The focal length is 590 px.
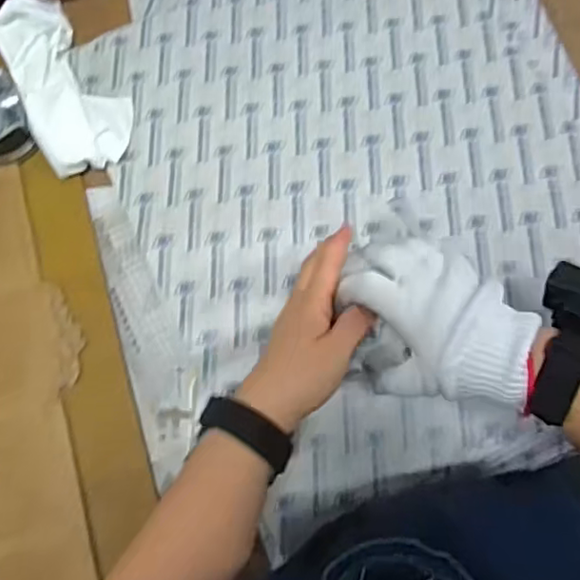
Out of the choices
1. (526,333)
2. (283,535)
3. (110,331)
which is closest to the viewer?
(526,333)

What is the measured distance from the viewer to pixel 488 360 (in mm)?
378

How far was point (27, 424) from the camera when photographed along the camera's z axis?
53.1 cm

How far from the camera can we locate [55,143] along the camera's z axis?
0.521 metres

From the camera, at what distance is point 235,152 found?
53.7 centimetres

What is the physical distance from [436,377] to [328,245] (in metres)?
0.121

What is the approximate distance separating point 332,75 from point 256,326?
0.246m

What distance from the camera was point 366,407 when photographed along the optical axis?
0.499m

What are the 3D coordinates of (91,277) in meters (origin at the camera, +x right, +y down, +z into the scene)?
(-0.175, -0.017, 0.539)

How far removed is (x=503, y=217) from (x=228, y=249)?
0.797ft

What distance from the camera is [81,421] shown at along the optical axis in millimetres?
522

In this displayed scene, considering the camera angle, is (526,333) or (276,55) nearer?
(526,333)

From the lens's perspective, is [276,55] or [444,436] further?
[276,55]

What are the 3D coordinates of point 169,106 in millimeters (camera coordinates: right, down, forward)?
(-115, -179, 547)

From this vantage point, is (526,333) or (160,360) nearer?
(526,333)

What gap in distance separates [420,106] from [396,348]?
242mm

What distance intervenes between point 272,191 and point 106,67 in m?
0.214

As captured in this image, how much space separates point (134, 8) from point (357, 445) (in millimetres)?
468

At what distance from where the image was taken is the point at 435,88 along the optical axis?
531 millimetres

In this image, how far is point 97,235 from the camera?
1.782 feet

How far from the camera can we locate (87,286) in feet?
1.760

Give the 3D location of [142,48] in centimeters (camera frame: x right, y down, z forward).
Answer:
(-14.8, -24.3, 55.8)

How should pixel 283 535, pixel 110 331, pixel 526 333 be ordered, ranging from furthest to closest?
1. pixel 110 331
2. pixel 283 535
3. pixel 526 333
